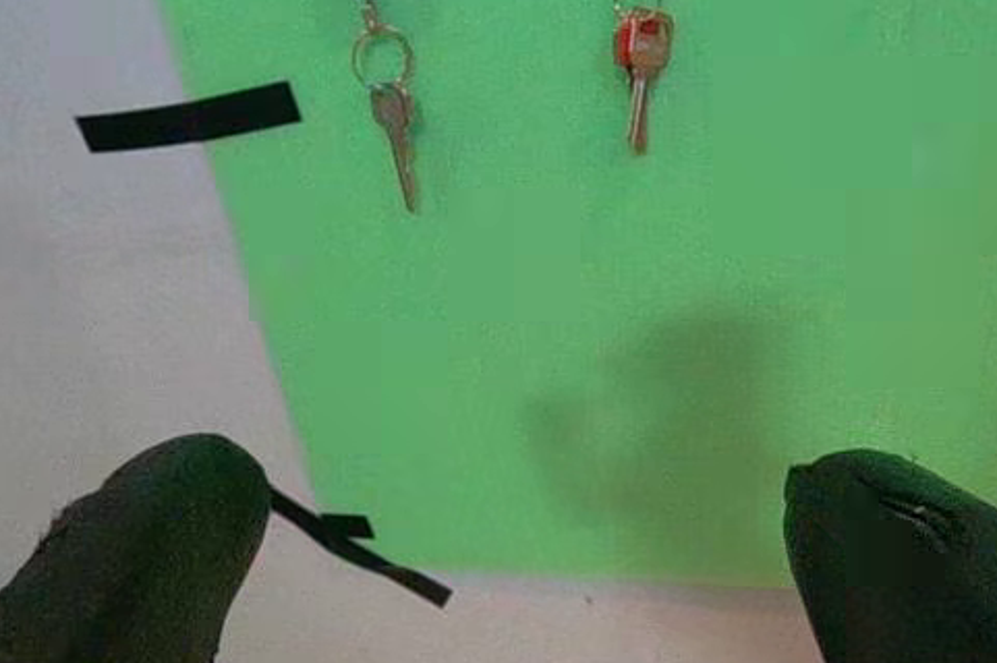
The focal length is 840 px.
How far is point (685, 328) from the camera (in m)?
0.34
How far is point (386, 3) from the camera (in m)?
0.31
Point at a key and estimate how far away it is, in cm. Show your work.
Pixel: (643, 42)
Edge pixels: (631, 145), (646, 9)
Size in the image = √((646 - 631)² + (145 - 9)²) = 137 px
Actual size ≈ 4.5 cm
Depth = focal length × actual size / size in the image = 840 × 4.5 / 137 = 27.6 cm
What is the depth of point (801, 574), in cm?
9.9
